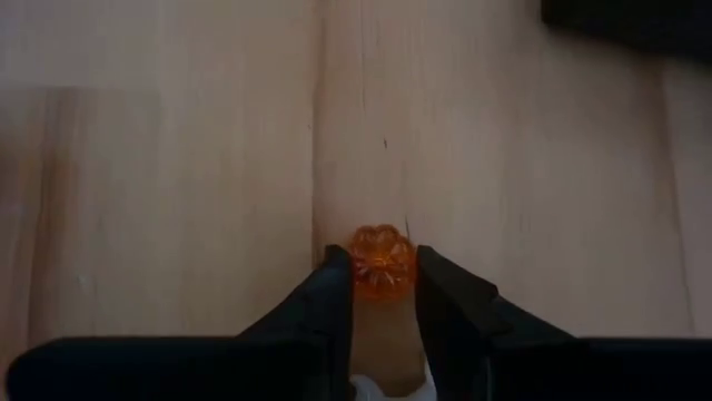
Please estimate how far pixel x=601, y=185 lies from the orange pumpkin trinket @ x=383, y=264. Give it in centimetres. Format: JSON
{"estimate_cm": 9.1}
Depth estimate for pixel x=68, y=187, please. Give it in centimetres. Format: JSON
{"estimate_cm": 10.6}
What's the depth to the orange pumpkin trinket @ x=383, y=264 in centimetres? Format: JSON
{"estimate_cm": 10.9}
